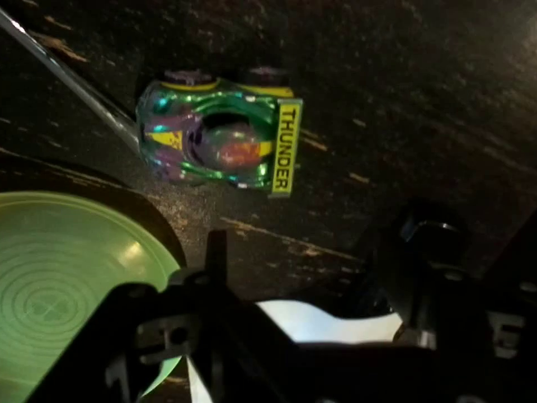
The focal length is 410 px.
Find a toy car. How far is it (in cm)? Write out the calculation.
Position in the image: (218, 125)
Endpoints: (136, 114), (298, 135)
Apparent span = sqrt((298 - 136)^2 + (135 - 114)^2) = 163 px
Actual span: about 8.1 cm
Depth = focal length * actual span / apparent span = 410 * 8.1 / 163 = 20.4 cm
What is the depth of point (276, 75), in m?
0.219
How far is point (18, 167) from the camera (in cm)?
23.2
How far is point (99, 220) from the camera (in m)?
0.250
